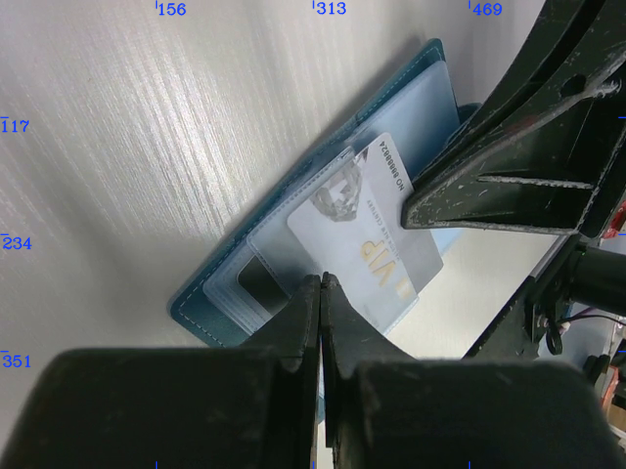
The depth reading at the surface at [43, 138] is 9.2 centimetres.
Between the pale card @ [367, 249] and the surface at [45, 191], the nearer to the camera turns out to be the surface at [45, 191].
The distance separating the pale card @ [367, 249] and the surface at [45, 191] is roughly 11.1 centimetres.
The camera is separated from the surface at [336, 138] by 14.8 centimetres.
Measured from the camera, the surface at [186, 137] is 11.5 centimetres away.
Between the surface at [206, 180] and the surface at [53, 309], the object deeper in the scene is the surface at [206, 180].
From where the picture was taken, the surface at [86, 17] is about 9.1 centimetres away.
